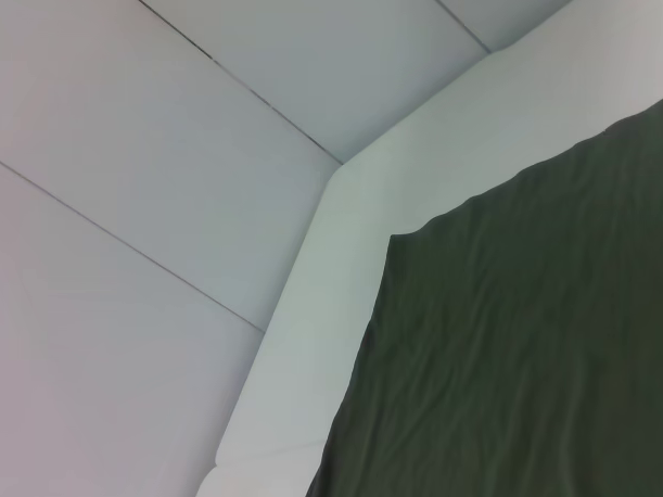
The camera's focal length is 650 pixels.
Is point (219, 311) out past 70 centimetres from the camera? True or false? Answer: True
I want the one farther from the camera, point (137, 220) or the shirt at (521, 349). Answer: Point (137, 220)
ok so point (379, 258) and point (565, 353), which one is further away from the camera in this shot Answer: Point (379, 258)
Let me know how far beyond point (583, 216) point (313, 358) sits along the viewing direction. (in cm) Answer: Around 26.2 centimetres
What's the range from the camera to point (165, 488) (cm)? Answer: Around 88.0 centimetres
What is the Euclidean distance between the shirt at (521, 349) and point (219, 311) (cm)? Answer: Around 57.3 centimetres
